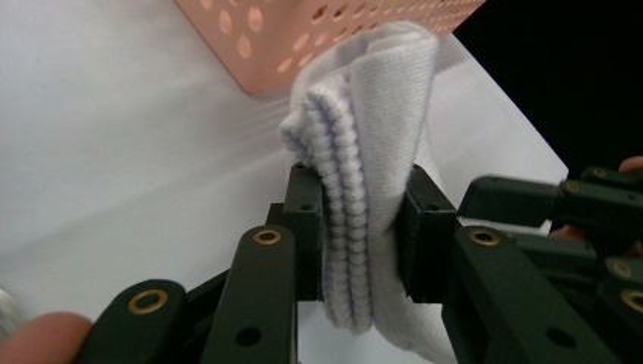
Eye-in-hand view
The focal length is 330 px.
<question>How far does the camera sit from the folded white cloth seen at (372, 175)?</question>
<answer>9.0 cm</answer>
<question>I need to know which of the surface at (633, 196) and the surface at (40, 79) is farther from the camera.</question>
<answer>the surface at (633, 196)</answer>
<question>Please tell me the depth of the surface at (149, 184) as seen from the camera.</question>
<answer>12.2 cm</answer>
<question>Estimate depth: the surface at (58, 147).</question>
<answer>11.2 cm</answer>
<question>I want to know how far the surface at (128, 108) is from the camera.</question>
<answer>13.1 cm</answer>
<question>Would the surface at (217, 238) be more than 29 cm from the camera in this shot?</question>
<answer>no</answer>
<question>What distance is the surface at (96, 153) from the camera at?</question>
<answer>11.7 cm</answer>
